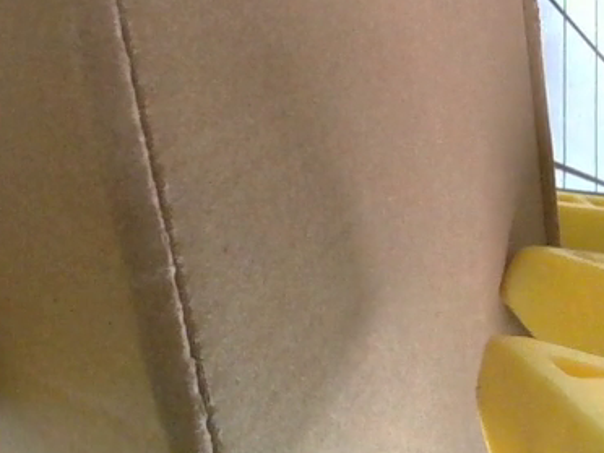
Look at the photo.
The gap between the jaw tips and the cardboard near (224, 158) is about 3.6 centimeters.
